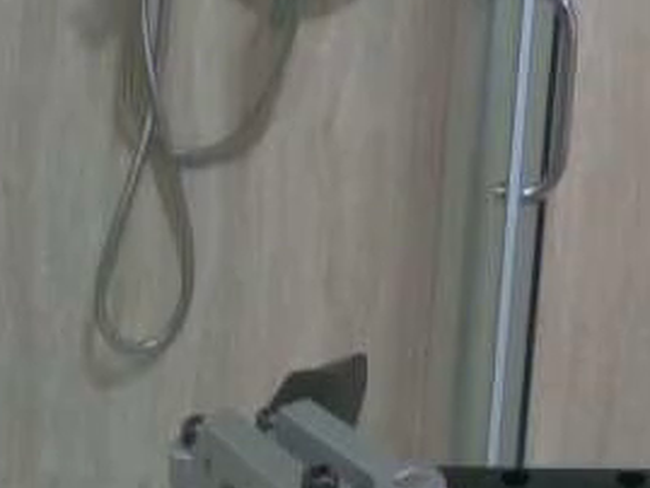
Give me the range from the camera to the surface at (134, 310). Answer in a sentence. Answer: It's about 110.8 centimeters away.
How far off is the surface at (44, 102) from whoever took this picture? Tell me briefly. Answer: About 108.3 centimeters.
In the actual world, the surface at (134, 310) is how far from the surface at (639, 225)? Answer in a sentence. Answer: I get 67.9 centimeters.
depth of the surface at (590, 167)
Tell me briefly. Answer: 105.4 centimeters or so.
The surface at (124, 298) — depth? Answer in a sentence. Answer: That's 110.7 centimeters.
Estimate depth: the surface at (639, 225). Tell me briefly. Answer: Depth: 106.0 centimeters.
